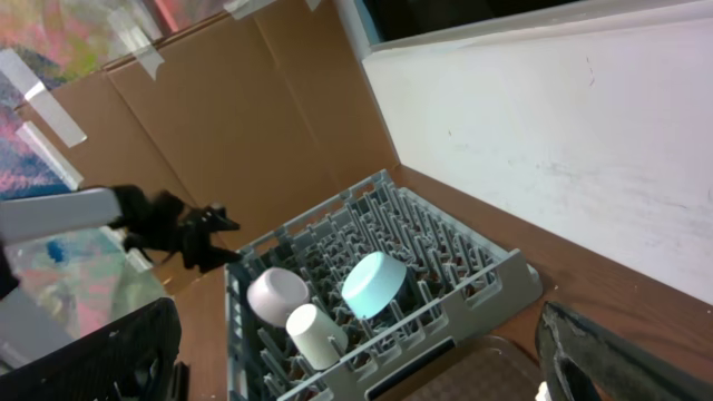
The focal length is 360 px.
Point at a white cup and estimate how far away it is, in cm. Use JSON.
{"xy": [313, 328], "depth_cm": 54.5}
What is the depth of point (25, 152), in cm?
84.9
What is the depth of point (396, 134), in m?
1.109
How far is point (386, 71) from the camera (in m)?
0.957
